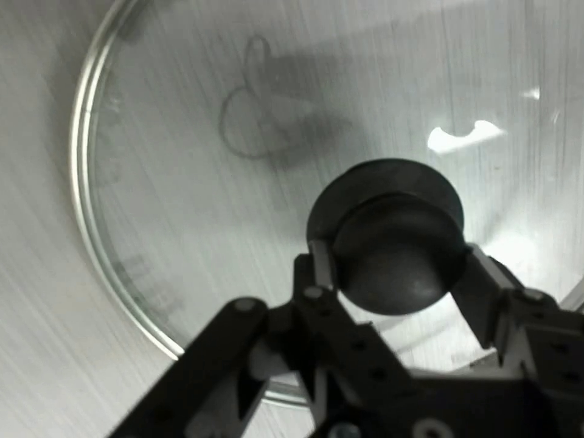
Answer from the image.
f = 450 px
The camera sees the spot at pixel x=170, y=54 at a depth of 19 centimeters.
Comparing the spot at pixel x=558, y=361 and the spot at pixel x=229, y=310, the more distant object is the spot at pixel x=229, y=310.
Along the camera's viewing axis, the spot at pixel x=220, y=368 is 10 centimeters out.
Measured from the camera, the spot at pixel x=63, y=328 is 24 centimeters away.
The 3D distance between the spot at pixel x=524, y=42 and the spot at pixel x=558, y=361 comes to 17 centimeters.
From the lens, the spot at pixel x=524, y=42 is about 20 centimeters away.
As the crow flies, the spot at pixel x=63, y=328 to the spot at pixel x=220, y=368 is 18 centimeters.
